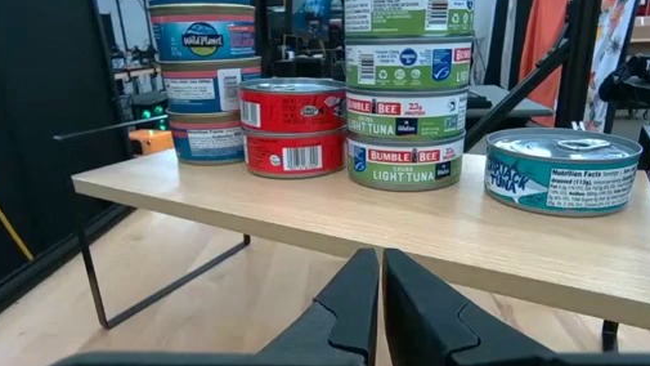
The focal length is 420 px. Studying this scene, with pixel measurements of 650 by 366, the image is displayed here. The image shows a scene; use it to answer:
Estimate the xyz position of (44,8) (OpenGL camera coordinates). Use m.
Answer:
(-0.959, 0.596, -1.475)

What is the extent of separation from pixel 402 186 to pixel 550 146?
97mm

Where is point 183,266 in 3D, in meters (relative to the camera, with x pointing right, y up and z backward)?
(-0.176, -0.104, -0.522)

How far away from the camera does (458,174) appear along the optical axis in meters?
0.30

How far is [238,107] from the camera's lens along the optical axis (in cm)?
36.3

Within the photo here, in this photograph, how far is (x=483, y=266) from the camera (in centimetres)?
19.1

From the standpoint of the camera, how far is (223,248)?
0.56 meters

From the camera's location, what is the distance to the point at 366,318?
0.223 feet

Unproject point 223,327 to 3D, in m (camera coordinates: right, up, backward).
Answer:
(-0.098, -0.140, -0.399)

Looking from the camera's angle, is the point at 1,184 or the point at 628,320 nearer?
the point at 628,320

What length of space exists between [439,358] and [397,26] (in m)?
0.23

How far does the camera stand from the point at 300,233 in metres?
0.24

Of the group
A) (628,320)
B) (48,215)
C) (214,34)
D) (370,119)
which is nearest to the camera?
(628,320)

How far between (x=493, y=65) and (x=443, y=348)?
417.0 cm

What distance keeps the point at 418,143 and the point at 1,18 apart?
1615 mm

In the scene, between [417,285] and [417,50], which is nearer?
[417,285]

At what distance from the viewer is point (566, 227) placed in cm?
22.4

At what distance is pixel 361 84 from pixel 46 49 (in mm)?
1620

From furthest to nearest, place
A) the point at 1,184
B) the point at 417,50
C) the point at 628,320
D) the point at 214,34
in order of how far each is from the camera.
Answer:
the point at 1,184
the point at 214,34
the point at 417,50
the point at 628,320

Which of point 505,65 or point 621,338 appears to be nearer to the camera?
point 621,338

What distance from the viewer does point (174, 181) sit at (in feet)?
1.09

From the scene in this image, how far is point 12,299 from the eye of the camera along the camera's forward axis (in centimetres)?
45.3

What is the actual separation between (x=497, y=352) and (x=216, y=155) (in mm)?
339
